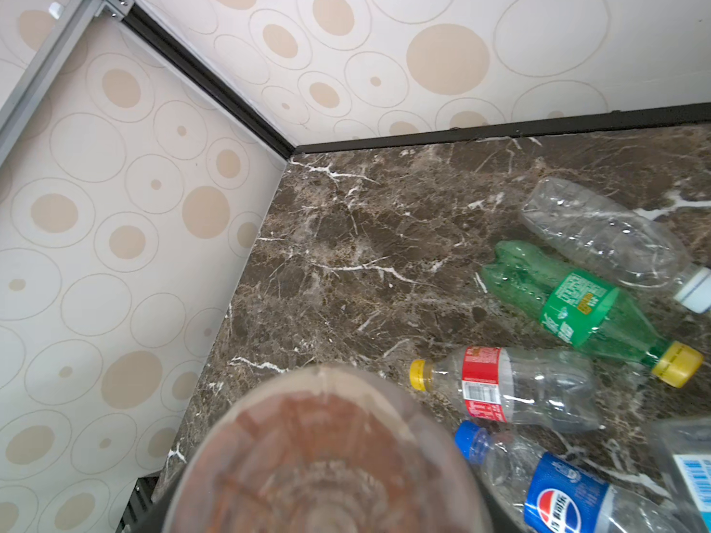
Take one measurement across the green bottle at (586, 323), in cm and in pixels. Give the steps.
Physical span ≈ 5.9 cm
Edge pixels: (574, 348), (608, 282)
Span in pixels = √((608 - 574)² + (348 - 282)²) = 74 px
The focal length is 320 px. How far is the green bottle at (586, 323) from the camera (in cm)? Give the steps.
Depth = focal length · physical span / span in pixels = 320 · 5.9 / 74 = 25.5 cm
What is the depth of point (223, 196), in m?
0.71
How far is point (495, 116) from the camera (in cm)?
46.6
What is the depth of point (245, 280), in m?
0.68
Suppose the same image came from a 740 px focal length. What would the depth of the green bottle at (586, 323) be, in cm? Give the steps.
Depth = focal length · physical span / span in pixels = 740 · 5.9 / 74 = 59.0 cm
